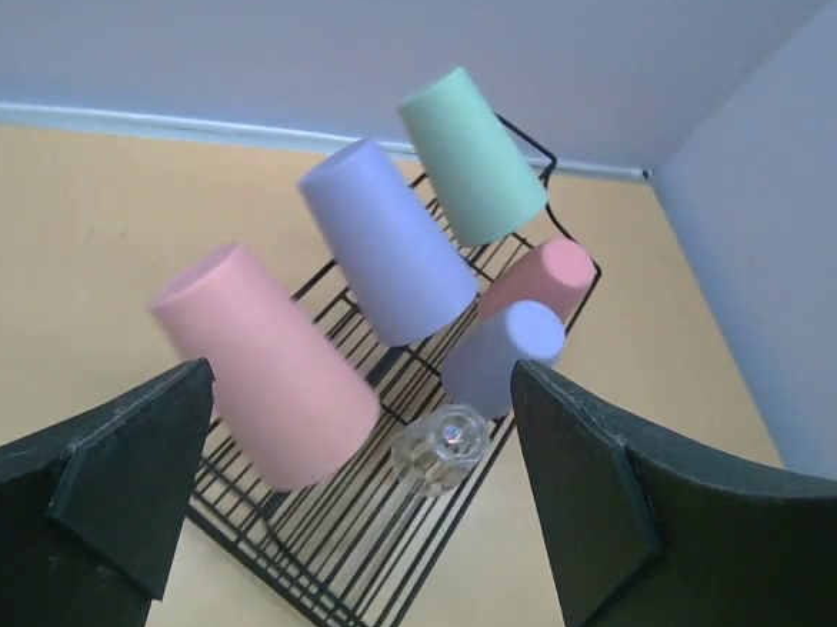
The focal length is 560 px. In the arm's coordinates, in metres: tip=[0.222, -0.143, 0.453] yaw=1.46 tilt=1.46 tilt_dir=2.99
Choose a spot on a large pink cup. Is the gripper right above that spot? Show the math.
Large pink cup: at (299, 409)
Going straight down, the gripper lands at: (232, 575)
Gap right in the picture: about 0.007 m
Gap up in the picture: about 0.049 m
Picture right, in the arm's axes = (cos(yaw), sin(yaw)) = (cos(1.46), sin(1.46)) = (0.111, 0.994)
Picture up, in the arm's axes = (-sin(yaw), cos(yaw)) = (-0.994, 0.111)
Move = gap right * picture right + gap up * picture up = 0.007 * (0.111, 0.994) + 0.049 * (-0.994, 0.111) = (-0.048, 0.012) m
Target = tip + move = (0.222, -0.143) + (-0.048, 0.012) = (0.174, -0.131) m
Length of the move = sqrt((-0.048)^2 + 0.012^2) = 0.049 m
Lined up (within 0.02 m)? 0.049 >= 0.02, so no
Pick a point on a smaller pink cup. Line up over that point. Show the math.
Smaller pink cup: at (553, 276)
Going straight down, the gripper lands at: (232, 575)
Gap right in the picture: about 0.216 m
Gap up in the picture: about 0.207 m
Picture right, in the arm's axes = (cos(yaw), sin(yaw)) = (cos(1.46), sin(1.46)) = (0.111, 0.994)
Picture up, in the arm's axes = (-sin(yaw), cos(yaw)) = (-0.994, 0.111)
Move = gap right * picture right + gap up * picture up = 0.216 * (0.111, 0.994) + 0.207 * (-0.994, 0.111) = (-0.182, 0.238) m
Target = tip + move = (0.222, -0.143) + (-0.182, 0.238) = (0.040, 0.095) m
Length of the move = sqrt((-0.182)^2 + 0.238^2) = 0.300 m
Lined up before the move (within 0.02 m)? 0.300 >= 0.02, so no
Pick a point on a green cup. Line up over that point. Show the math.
Green cup: at (489, 190)
Going straight down, the gripper lands at: (232, 575)
Gap right in the picture: about 0.143 m
Gap up in the picture: about 0.249 m
Picture right, in the arm's axes = (cos(yaw), sin(yaw)) = (cos(1.46), sin(1.46)) = (0.111, 0.994)
Picture up, in the arm's axes = (-sin(yaw), cos(yaw)) = (-0.994, 0.111)
Move = gap right * picture right + gap up * picture up = 0.143 * (0.111, 0.994) + 0.249 * (-0.994, 0.111) = (-0.232, 0.170) m
Target = tip + move = (0.222, -0.143) + (-0.232, 0.170) = (-0.010, 0.027) m
Length of the move = sqrt((-0.232)^2 + 0.170^2) = 0.288 m
Lined up before the move (within 0.02 m)? 0.288 >= 0.02, so no
